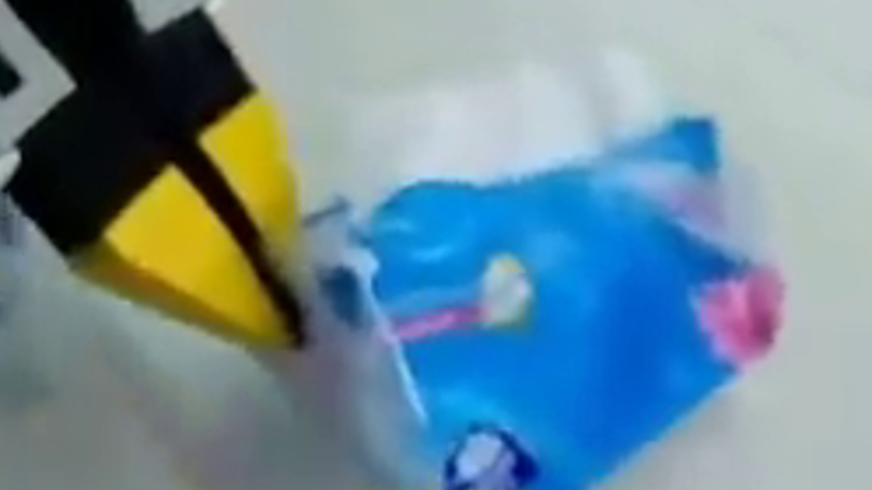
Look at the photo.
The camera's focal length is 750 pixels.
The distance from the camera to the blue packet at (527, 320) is 15.4cm.
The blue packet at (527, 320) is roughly 6.9cm across.
